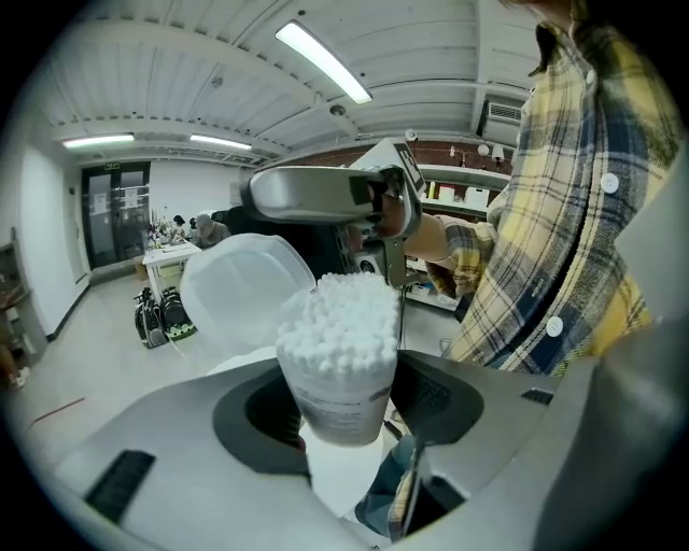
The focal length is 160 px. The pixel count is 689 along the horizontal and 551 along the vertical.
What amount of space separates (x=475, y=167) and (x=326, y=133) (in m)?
2.83

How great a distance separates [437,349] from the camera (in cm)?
137.6

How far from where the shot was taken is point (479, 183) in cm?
156.2

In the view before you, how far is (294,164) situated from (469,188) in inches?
144.50

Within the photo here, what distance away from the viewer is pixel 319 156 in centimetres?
299.9

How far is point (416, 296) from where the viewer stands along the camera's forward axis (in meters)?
2.07

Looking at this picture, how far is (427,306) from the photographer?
83.15 inches

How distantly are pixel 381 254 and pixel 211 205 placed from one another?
5.28 m

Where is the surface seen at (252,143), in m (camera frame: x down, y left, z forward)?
(-2.823, 2.004, 2.647)

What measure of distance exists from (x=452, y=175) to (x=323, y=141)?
2726 millimetres

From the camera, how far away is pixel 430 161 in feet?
6.73

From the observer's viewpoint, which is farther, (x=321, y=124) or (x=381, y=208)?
(x=321, y=124)

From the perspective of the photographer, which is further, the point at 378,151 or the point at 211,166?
the point at 211,166

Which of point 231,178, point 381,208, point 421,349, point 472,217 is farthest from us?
point 231,178

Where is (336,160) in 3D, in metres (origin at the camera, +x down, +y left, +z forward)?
(-2.251, 0.186, 2.826)

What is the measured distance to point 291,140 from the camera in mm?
3006

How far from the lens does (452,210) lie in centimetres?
176.1

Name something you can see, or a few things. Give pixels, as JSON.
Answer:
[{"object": "upright cotton swab container", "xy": [338, 371]}]
